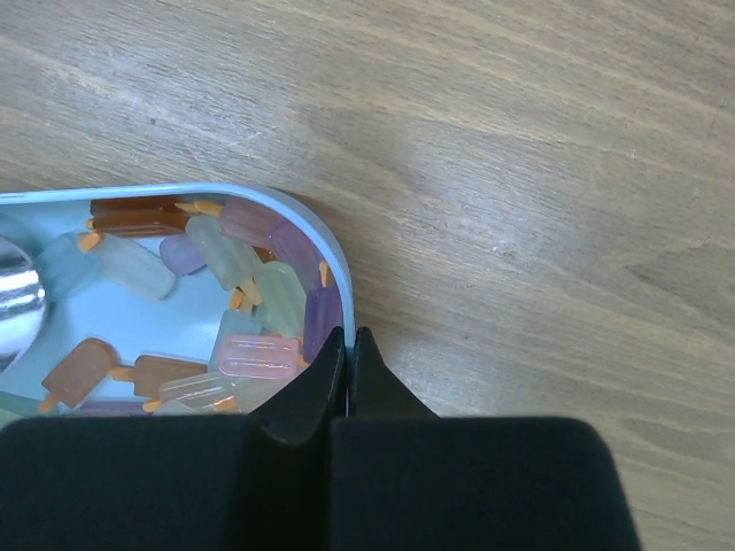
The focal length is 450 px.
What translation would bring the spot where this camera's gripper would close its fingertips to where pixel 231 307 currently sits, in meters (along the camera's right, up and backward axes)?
(-0.044, 0.009, -0.012)

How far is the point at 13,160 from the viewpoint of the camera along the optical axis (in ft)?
0.506

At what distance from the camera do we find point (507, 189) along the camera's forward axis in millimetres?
160

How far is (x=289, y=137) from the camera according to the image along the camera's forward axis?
6.08 inches

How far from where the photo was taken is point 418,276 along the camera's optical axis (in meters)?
0.166

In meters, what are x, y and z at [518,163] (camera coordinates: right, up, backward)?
(0.052, 0.040, -0.158)

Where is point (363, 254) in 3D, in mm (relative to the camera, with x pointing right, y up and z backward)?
(-3, 9, -164)

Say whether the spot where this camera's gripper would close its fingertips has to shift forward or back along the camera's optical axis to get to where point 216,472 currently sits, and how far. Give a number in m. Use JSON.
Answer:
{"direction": "back", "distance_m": 0.116}

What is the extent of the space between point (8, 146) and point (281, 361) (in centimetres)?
12.0

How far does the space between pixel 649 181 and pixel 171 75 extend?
170 mm

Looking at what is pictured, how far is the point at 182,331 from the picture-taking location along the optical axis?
164mm

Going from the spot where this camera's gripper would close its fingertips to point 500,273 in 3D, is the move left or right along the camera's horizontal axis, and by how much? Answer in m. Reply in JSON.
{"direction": "right", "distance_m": 0.054}

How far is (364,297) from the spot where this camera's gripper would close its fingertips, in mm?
22

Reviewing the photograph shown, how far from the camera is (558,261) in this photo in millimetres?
166

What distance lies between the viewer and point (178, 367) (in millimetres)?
165

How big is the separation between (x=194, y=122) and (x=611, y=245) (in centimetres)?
15.5

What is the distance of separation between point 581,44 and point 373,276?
10.6 centimetres

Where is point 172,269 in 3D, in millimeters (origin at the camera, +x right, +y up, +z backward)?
(-69, 3, -158)

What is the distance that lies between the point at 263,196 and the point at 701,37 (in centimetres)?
15.5

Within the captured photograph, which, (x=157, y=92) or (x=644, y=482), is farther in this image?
(x=644, y=482)

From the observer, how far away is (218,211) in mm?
151

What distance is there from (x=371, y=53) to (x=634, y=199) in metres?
0.106

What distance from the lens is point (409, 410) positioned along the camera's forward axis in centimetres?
8.1

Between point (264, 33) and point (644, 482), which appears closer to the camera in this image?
point (264, 33)
